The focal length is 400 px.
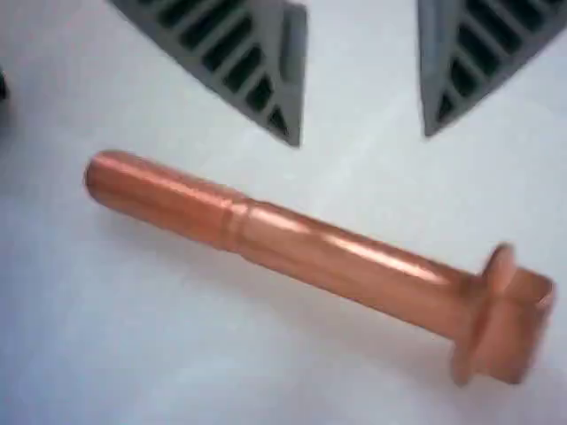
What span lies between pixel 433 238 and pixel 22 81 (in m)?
0.172

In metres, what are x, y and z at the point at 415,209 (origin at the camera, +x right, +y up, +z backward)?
(0.056, -0.001, -0.160)

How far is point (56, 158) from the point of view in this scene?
0.166 meters

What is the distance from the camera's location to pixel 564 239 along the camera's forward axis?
0.512 feet

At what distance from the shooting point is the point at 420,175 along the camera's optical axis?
0.153 meters

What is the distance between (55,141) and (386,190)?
0.133m

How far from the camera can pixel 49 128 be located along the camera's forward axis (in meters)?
0.160

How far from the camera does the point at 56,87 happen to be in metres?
0.152

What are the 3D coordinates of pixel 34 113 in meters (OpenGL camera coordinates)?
(-0.093, 0.036, -0.158)

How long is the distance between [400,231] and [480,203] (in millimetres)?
31

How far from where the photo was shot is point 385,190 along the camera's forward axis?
0.158 meters

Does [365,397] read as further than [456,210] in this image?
Yes

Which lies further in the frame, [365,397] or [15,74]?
[365,397]

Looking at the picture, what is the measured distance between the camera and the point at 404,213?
162 mm

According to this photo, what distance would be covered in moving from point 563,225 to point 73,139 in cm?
19.3

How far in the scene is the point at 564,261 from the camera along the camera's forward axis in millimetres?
159
